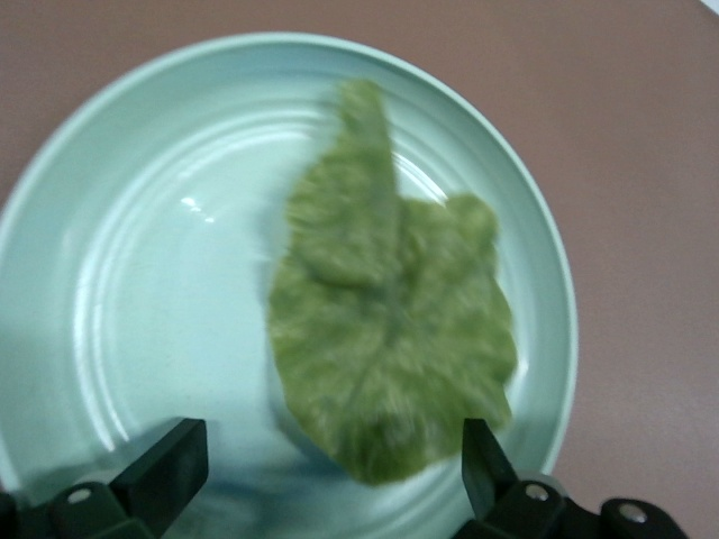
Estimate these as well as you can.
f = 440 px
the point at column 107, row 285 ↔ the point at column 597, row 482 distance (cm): 24.1
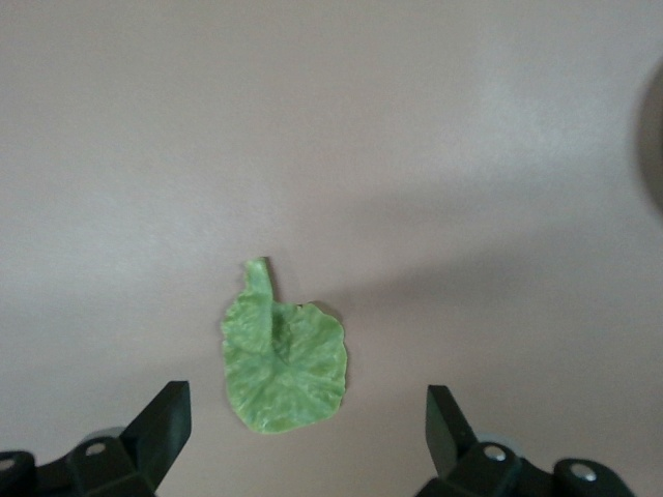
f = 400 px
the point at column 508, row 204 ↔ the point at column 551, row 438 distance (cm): 21.0
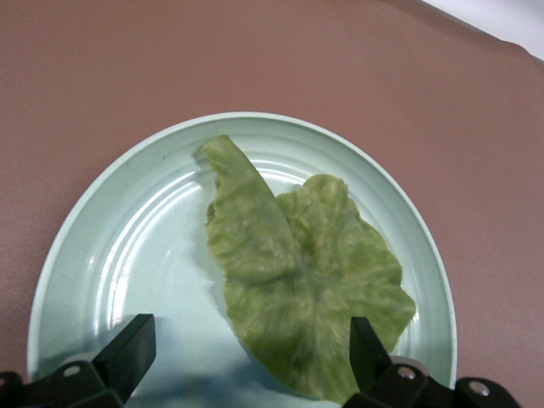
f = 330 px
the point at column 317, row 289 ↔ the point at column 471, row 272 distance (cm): 13.6
